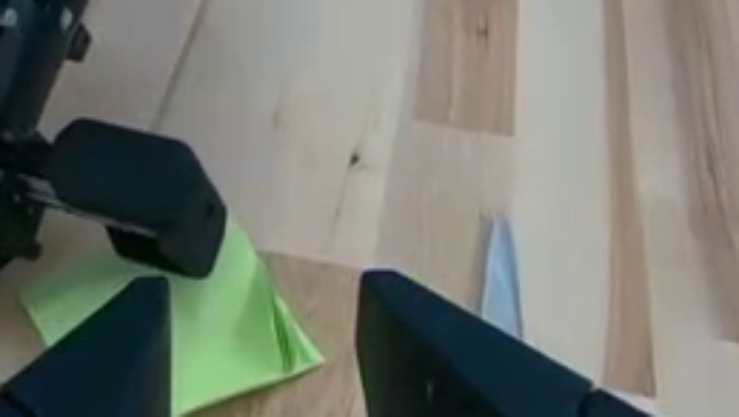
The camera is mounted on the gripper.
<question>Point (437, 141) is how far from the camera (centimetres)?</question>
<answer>about 36.0 centimeters</answer>
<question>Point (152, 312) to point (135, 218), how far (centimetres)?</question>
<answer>about 16.3 centimeters</answer>
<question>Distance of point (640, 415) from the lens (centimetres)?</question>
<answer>about 7.6 centimeters</answer>
